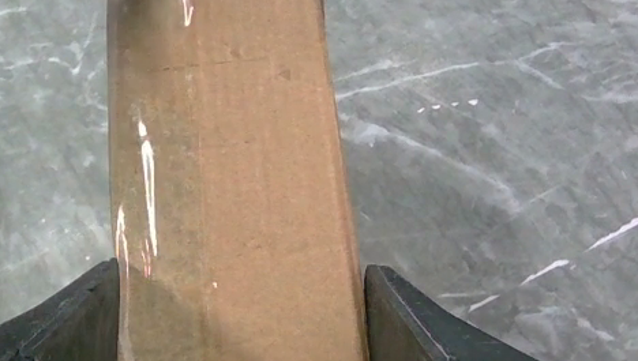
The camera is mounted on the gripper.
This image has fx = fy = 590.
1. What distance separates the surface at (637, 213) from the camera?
Approximately 32.4 centimeters
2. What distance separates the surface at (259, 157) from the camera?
Approximately 15.0 centimeters
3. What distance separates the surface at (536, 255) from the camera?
Approximately 32.1 centimeters
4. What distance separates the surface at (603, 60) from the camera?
Approximately 35.1 centimeters
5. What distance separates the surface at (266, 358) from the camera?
Approximately 13.7 centimeters
